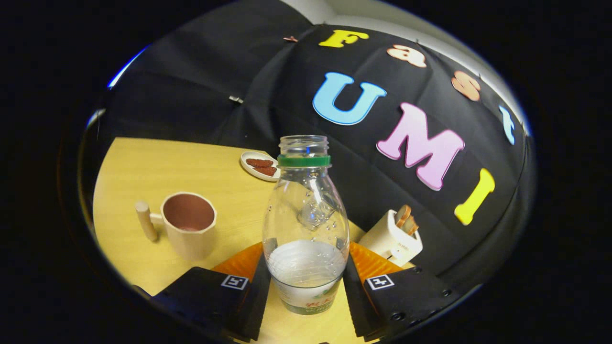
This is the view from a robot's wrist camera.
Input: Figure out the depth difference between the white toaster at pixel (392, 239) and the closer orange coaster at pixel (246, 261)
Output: 6.9 inches
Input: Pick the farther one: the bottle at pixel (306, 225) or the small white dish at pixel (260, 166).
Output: The small white dish
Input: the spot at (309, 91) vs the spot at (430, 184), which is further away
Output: The spot at (309, 91)
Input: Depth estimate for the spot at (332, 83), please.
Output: 25.6 inches
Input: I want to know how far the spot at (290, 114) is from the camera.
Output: 30.8 inches
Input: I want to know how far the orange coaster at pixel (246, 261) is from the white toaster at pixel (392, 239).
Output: 11.5 inches
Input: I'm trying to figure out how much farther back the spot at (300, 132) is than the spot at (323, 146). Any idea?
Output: 26.2 inches
